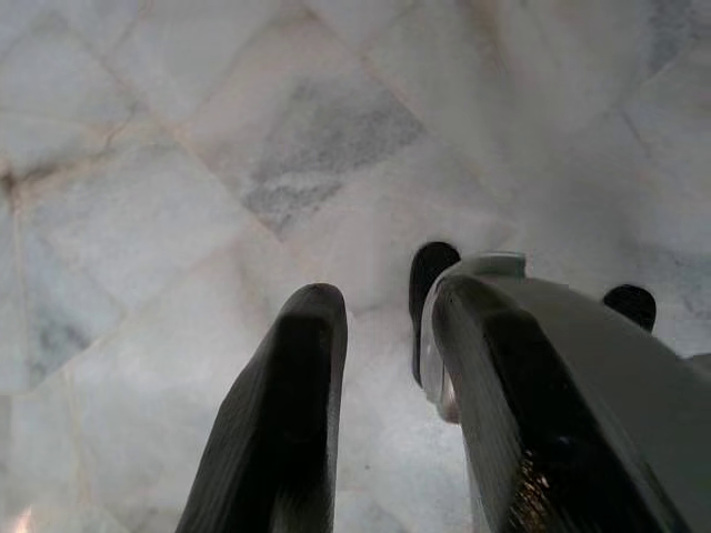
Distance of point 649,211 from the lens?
60.4 cm.

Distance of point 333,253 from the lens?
63.8 cm.

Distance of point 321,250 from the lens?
63.9 cm.

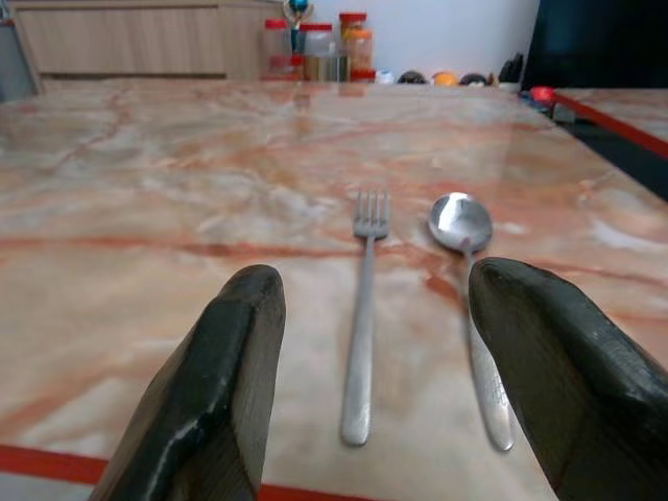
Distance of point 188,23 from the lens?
105.3 cm.

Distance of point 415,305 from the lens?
21.7 cm.

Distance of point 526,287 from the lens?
7.9 cm.

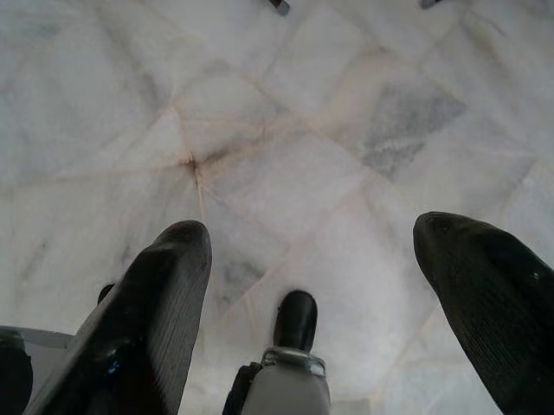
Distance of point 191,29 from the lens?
83.0 cm.

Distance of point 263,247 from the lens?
70.6 cm.

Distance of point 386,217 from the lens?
72.0 cm.

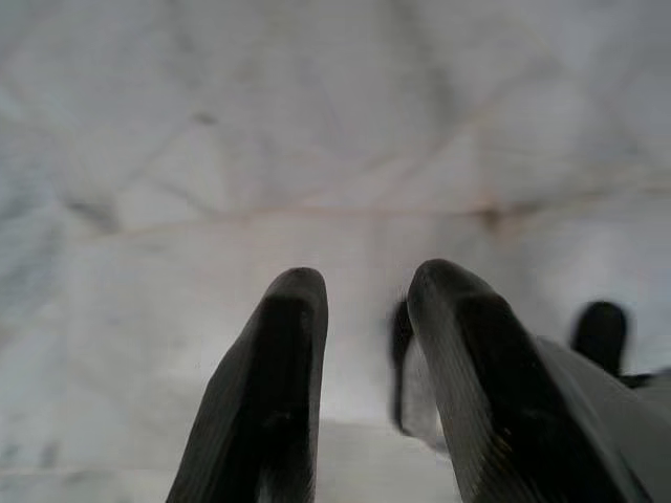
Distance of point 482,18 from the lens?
71.6 cm.

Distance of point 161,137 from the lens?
74.5 cm.

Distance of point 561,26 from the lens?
71.9 cm.

